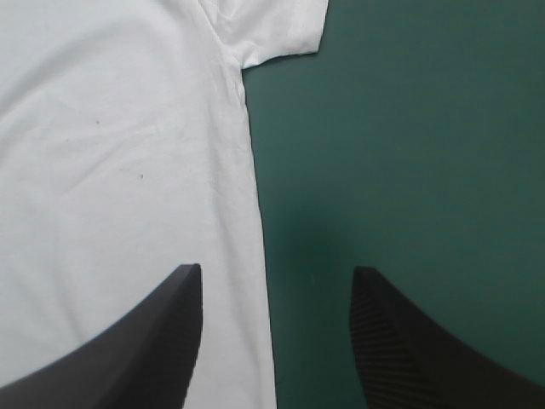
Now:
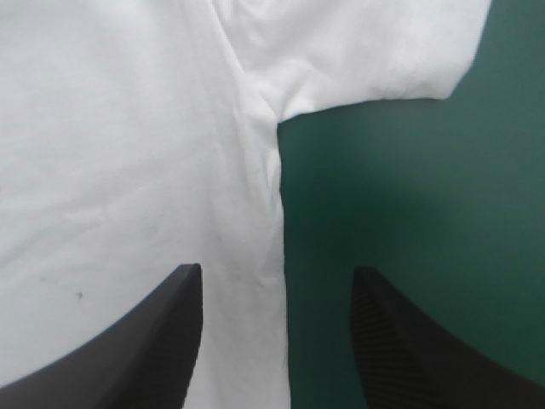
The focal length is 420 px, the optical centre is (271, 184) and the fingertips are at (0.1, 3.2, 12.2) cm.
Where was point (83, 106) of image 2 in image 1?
[144, 75]
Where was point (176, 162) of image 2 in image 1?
[193, 94]
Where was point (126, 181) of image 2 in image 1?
[166, 110]
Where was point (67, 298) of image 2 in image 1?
[135, 179]
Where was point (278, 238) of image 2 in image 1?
[247, 131]
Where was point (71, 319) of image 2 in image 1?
[136, 191]
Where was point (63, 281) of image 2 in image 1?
[132, 169]
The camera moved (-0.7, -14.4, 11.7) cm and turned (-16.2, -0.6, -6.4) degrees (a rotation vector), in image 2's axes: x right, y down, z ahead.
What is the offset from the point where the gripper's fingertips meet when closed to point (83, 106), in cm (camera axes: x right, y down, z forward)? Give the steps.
Match in image 1: (144, 75)
Lens distortion: small
Corrected for the turn = (144, 75) rotated by (16.2, 0.6, 6.4) degrees = (154, -81)
Parallax in y = -81 − 106 = -187 px
Pixels from centre = -81 − 184 = -265 px
Depth = (focal length × move down − pixels from centre × move ahead) / parallax = (420 × (-14.4) − (-265) × 11.7) / (-187) = (-6048 − (-3100.5)) / (-187) = -2947.5 / (-187) = 15.8 cm
Right of the camera = (x − centre x) × depth / focal length = (83 − 271) × 15.8 / 420 = -7.1 cm
Down from the camera = (y − centre y) × depth / focal length = (106 − 184) × 15.8 / 420 = -2.9 cm
Offset = (right, down, depth) − fingertips = (-7.1, -2.9, 15.8) − (0.1, 3.2, 12.2) = (-7.2, -6.1, 3.6) cm
Is that point where the fingertips would close? no
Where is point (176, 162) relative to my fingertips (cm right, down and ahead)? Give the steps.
Match in image 1: (193, 94)
Lens distortion: small
Corrected for the turn = (193, 94) rotated by (16.2, 0.6, 6.4) degrees = (208, -51)
Parallax in y = -51 − 162 = -213 px
Pixels from centre = -51 − 184 = -235 px
Depth = (focal length × move down − pixels from centre × move ahead) / parallax = (420 × (-14.4) − (-235) × 11.7) / (-213) = (-6048 − (-2749.5)) / (-213) = -3298.5 / (-213) = 15.5 cm
Right of the camera = (x − centre x) × depth / focal length = (176 − 271) × 15.5 / 420 = -3.5 cm
Down from the camera = (y − centre y) × depth / focal length = (162 − 184) × 15.5 / 420 = -0.8 cm
Offset = (right, down, depth) − fingertips = (-3.5, -0.8, 15.5) − (0.1, 3.2, 12.2) = (-3.6, -4.0, 3.3) cm
Is that point where the fingertips would close? no
